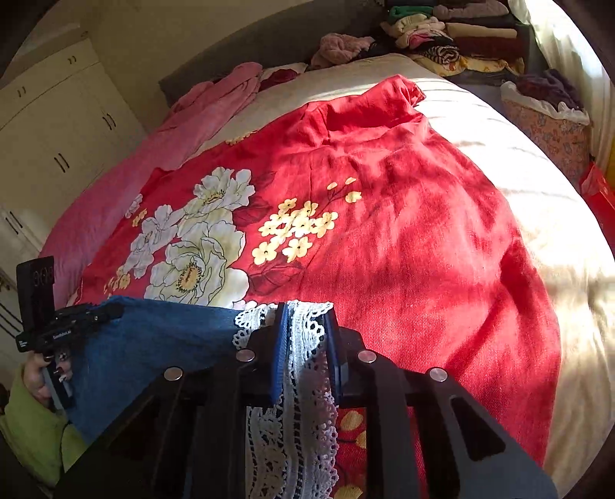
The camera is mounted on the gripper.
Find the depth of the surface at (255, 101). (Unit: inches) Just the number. 39.8
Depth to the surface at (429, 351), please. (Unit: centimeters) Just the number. 11.4
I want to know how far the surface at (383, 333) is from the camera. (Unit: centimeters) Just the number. 13.1
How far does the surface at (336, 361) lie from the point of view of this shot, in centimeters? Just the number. 7.6
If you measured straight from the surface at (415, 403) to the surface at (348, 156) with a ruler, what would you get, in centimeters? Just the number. 26.3
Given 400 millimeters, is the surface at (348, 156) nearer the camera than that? yes
